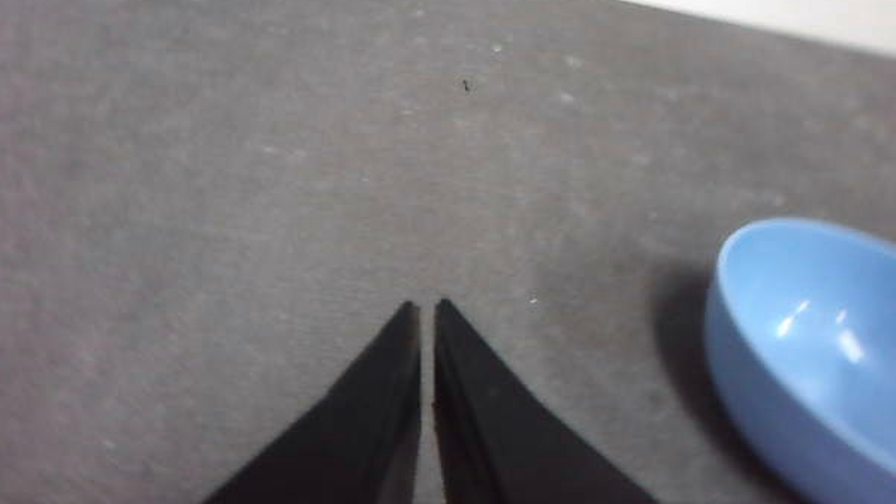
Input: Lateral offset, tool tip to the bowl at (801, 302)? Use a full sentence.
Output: To line the gripper up with the bowl at (801, 302), it needs to move 6.7 inches to the right.
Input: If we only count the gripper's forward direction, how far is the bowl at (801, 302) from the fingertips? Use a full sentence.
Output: The approach-axis offset between the TCP and the bowl at (801, 302) is 6.5 inches.
